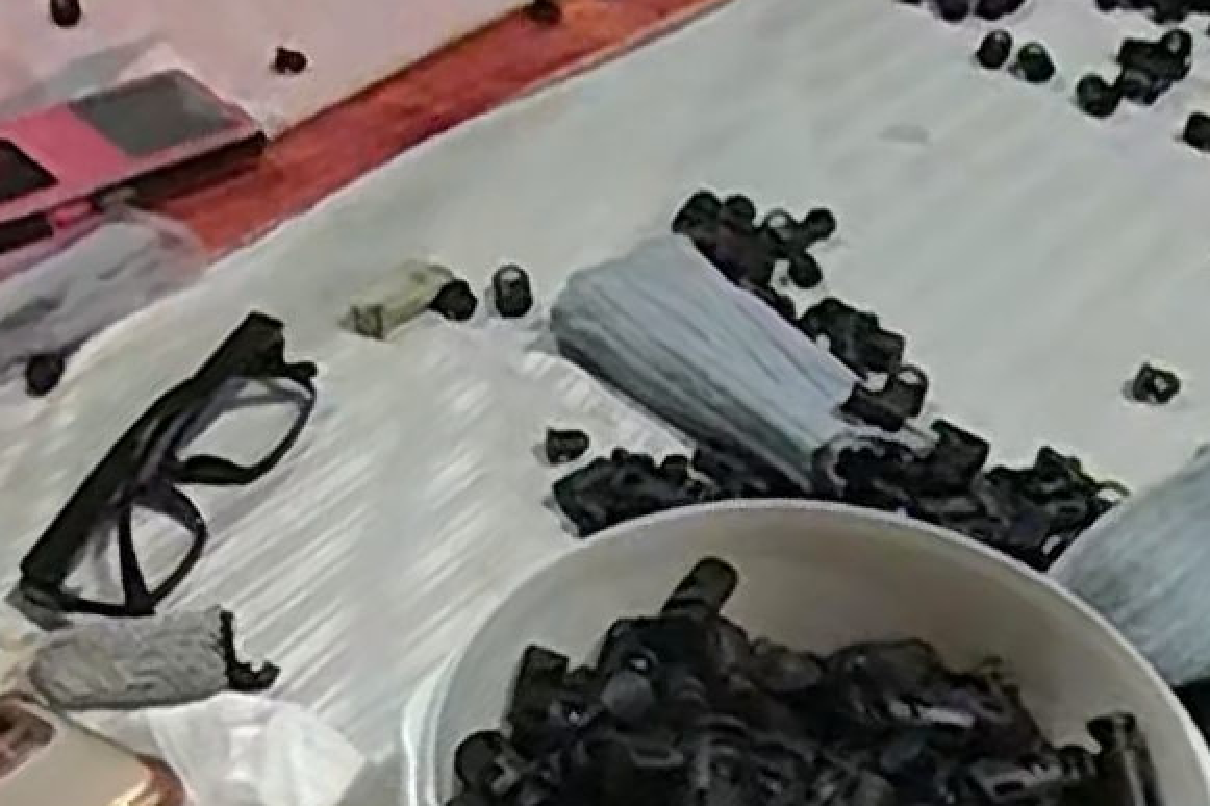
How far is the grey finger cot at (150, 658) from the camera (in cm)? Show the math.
Edges: (30, 693), (272, 664)
Physical span ≈ 6.6 cm
Span in the image = √((272 - 30)² + (693 - 664)²) = 244 px
Focal length ≈ 1560 px
Distance from the camera = focal length × physical span / span in the image = 1560 × 6.6 / 244 = 42.2 cm
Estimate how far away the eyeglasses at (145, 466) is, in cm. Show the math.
Edges: (284, 327), (41, 622)
Physical span ≈ 11.8 cm
Span in the image = √((284 - 41)² + (622 - 327)²) = 382 px
Distance from the camera = focal length × physical span / span in the image = 1560 × 11.8 / 382 = 48.2 cm
